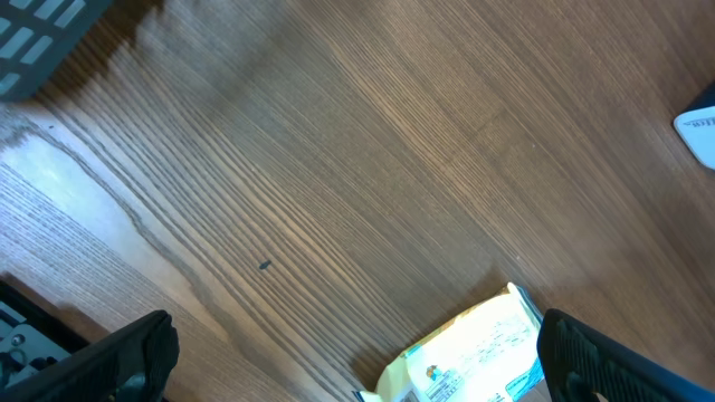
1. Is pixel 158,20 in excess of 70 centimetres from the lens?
no
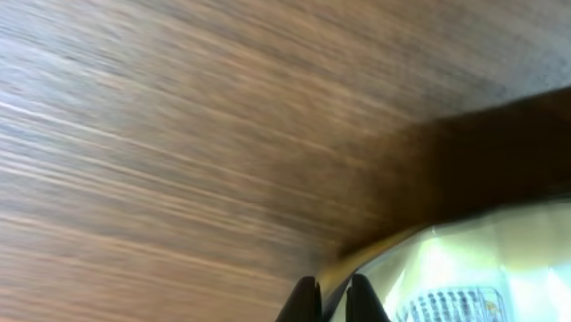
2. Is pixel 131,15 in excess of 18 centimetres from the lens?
no
